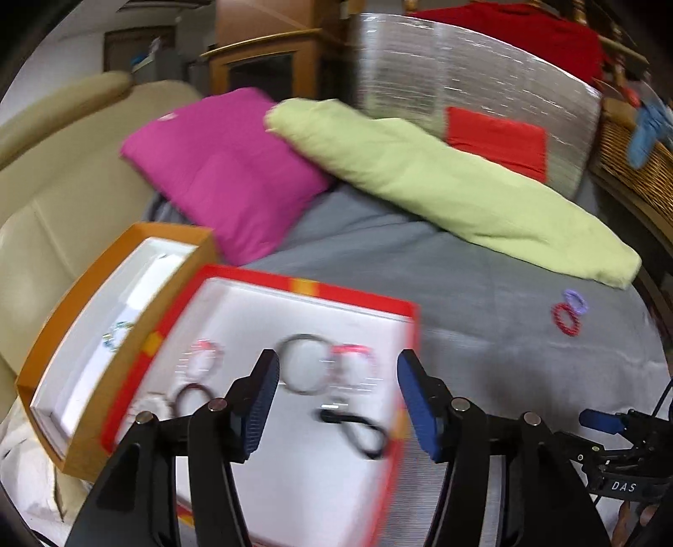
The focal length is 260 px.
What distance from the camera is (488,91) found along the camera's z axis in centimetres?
59.1

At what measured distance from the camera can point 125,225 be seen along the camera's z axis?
1.132ft

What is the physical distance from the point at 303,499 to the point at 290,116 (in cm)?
49.2

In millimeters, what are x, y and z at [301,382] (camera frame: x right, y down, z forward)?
(-31, 86, 224)

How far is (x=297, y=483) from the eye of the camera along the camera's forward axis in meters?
0.160

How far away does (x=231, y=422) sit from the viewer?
66 millimetres

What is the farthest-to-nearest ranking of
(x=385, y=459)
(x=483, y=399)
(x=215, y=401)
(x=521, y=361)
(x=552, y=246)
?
(x=552, y=246)
(x=521, y=361)
(x=483, y=399)
(x=385, y=459)
(x=215, y=401)

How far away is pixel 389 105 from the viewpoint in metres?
0.772

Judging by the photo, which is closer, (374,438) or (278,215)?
(374,438)

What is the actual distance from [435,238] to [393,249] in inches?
3.52

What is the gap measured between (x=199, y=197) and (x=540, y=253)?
594 millimetres

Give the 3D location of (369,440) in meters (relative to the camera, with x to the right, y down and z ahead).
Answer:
(0.027, 0.125, 0.185)

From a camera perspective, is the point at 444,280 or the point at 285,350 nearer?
the point at 285,350

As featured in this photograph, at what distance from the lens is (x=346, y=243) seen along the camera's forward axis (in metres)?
0.378

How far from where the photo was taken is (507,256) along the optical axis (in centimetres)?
38.8

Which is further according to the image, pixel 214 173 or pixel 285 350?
pixel 214 173

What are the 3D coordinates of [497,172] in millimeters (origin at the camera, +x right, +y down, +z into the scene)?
(394, -281, 493)

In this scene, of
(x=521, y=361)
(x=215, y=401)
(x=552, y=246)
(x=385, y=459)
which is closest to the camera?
(x=215, y=401)

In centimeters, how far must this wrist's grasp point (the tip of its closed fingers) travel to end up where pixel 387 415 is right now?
11.2

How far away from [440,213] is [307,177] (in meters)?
0.231

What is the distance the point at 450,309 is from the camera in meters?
0.298

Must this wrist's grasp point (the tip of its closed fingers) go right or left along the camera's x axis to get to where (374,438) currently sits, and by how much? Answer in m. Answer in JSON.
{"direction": "right", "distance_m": 0.033}

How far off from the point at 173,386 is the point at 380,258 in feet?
1.007

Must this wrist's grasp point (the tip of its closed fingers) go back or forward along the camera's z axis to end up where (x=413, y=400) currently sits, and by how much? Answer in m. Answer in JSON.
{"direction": "back", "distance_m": 0.045}

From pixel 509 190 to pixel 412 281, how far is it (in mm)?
290

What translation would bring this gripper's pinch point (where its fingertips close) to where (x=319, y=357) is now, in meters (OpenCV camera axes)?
(-0.015, 0.032, 0.112)

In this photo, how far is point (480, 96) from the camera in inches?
24.39
